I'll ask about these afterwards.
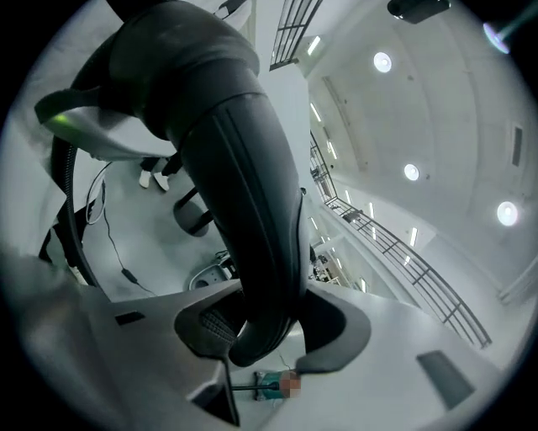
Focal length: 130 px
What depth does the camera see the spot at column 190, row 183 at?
1.9 metres
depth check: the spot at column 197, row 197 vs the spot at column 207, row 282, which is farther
the spot at column 197, row 197
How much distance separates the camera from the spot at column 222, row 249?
1.8 metres
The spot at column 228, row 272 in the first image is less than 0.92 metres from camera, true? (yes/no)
no
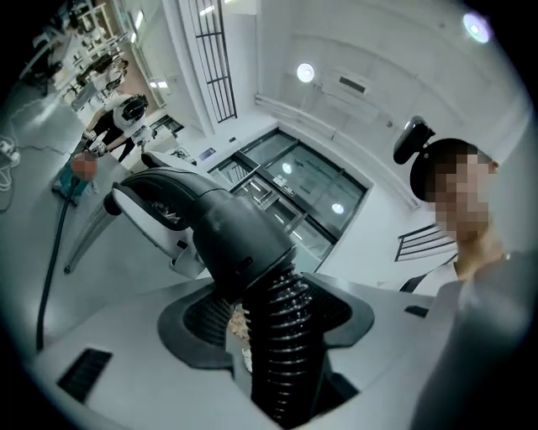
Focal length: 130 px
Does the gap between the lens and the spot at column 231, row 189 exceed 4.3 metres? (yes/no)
no
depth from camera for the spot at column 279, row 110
3.8 metres
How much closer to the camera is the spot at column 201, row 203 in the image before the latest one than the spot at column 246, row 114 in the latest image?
2.1 metres
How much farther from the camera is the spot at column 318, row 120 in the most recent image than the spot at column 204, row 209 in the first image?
1.3 metres
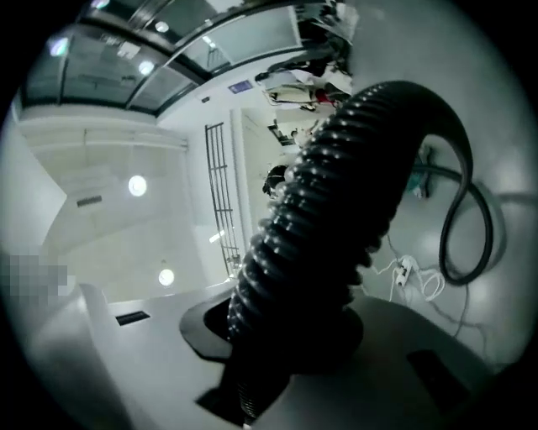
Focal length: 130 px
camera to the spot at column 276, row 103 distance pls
2.4 metres
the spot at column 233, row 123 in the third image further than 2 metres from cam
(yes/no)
yes
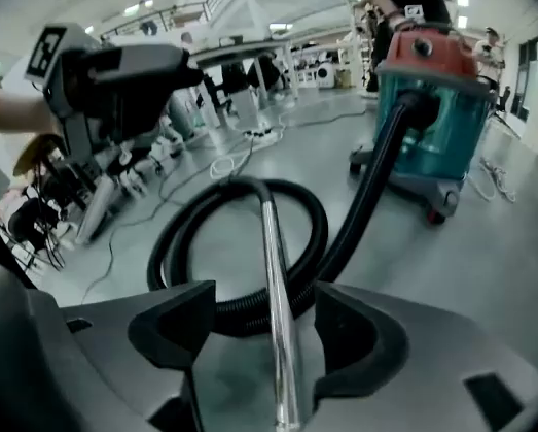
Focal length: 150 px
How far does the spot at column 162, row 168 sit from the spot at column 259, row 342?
1.2 metres
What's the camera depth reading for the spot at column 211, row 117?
1.4 metres
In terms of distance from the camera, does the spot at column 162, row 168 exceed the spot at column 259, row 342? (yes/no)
yes
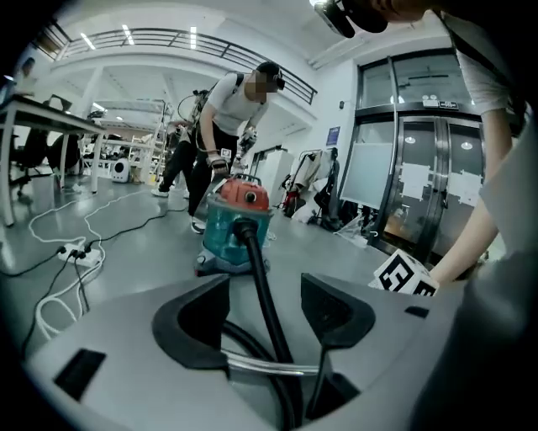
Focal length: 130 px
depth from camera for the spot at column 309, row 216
2.4 metres
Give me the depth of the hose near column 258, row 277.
0.3 metres
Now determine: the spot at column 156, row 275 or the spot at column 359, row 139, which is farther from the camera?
the spot at column 359, row 139
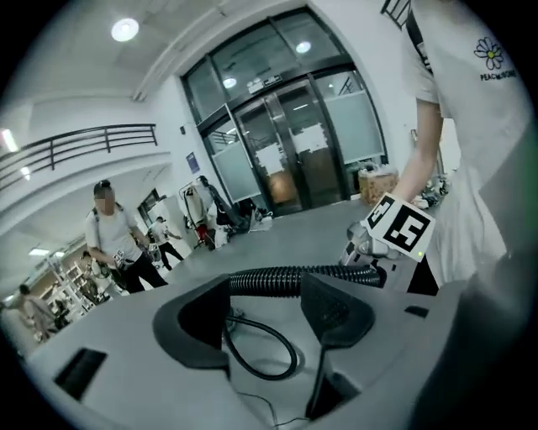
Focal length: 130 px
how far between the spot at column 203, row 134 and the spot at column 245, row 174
1.6 metres
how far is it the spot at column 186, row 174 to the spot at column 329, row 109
3.6 metres
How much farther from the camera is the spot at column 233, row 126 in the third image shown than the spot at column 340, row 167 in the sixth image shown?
0.7 metres
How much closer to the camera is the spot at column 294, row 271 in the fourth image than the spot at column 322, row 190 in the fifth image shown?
2.0 metres
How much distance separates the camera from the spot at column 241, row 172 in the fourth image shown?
0.7 metres
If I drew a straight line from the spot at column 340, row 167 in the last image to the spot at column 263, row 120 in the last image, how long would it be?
1.8 metres
